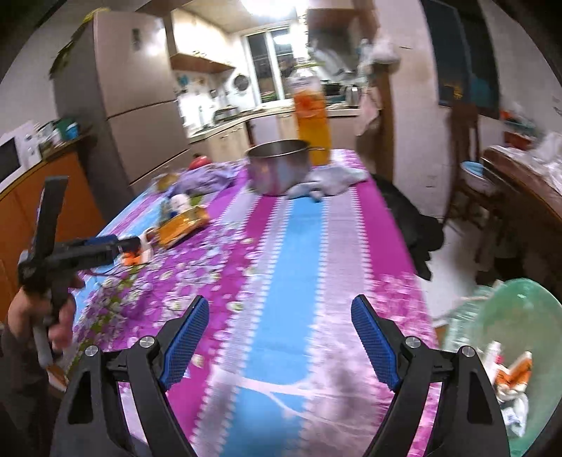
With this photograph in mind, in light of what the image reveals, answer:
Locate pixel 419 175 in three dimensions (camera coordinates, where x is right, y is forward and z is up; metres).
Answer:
(0.992, 1.258, 0.462)

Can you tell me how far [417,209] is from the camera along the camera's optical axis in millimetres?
1323

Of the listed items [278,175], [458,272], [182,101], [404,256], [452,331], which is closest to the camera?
[452,331]

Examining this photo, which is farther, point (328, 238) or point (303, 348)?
point (328, 238)

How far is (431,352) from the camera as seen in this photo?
0.06 metres

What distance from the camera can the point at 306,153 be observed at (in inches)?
15.78

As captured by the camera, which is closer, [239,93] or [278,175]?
[278,175]

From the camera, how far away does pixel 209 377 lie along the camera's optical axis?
0.17 metres

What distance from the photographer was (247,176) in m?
0.56

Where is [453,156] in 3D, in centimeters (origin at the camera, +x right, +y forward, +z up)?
(125.4, 110.2, 60.5)

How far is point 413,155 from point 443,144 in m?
0.27

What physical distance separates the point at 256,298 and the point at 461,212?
1.81 metres

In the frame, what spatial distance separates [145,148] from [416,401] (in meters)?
1.21

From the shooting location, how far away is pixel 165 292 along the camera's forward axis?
0.882 feet

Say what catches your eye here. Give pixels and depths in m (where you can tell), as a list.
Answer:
- tall orange drink bottle [313, 120]: 0.472 m
- orange packet [183, 221]: 0.369 m
- grey cloth [330, 183]: 0.388 m
- purple cloth [214, 176]: 0.502 m
- small orange-and-white wrapper [135, 258]: 0.334 m
- wooden table [527, 186]

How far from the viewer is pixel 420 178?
1.27m

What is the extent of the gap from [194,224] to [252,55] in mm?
3602

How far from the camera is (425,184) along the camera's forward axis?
4.231 feet
